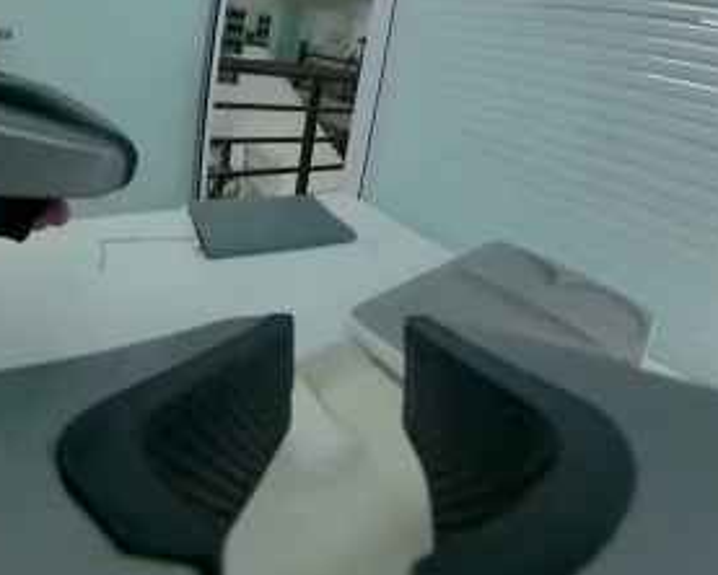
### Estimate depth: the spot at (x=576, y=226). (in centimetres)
46.7

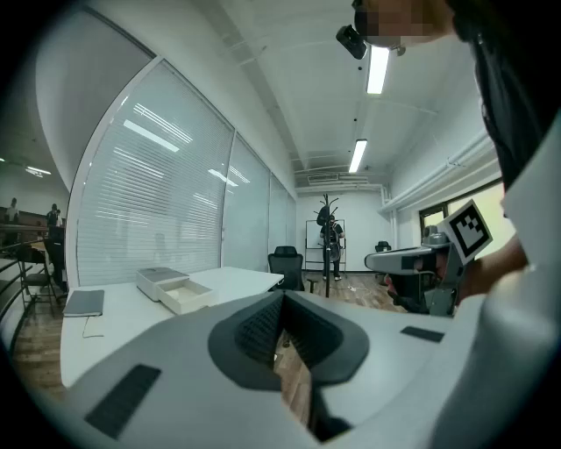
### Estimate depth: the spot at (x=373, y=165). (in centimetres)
316.5

